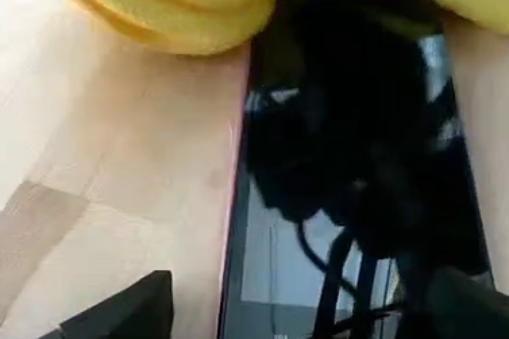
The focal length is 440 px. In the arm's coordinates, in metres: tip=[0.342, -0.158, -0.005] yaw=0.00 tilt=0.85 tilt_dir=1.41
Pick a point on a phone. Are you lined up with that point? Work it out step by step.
Phone: at (355, 211)
Where the gripper would land if lowered straight down: (304, 291)
Error right in the picture ≈ 0.015 m
Error up in the picture ≈ 0.023 m
Picture right, in the arm's axes = (cos(yaw), sin(yaw)) = (cos(0.00), sin(0.00)) = (1.000, 0.000)
Picture up, in the arm's axes = (-sin(yaw), cos(yaw)) = (0.000, 1.000)
Move = error right · picture right + error up · picture up = 0.015 · (1.000, 0.000) + 0.023 · (0.000, 1.000) = (0.015, 0.023) m
Target = tip + move = (0.342, -0.158) + (0.015, 0.023) = (0.357, -0.135) m
Distance to move = √(0.015² + 0.023²) = 0.027 m
Lined up (within 0.02 m)? 0.027 ≥ 0.02, so no
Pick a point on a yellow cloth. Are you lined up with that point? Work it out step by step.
Yellow cloth: at (189, 10)
Where the gripper would land if lowered straight down: (304, 291)
Error right in the picture ≈ -0.035 m
Error up in the picture ≈ 0.079 m
Picture right, in the arm's axes = (cos(yaw), sin(yaw)) = (cos(0.00), sin(0.00)) = (1.000, 0.000)
Picture up, in the arm's axes = (-sin(yaw), cos(yaw)) = (0.000, 1.000)
Move = error right · picture right + error up · picture up = -0.035 · (1.000, 0.000) + 0.079 · (0.000, 1.000) = (-0.035, 0.079) m
Target = tip + move = (0.342, -0.158) + (-0.035, 0.079) = (0.307, -0.079) m
Distance to move = √((-0.035)² + 0.079²) = 0.086 m
Lined up (within 0.02 m)? 0.086 ≥ 0.02, so no
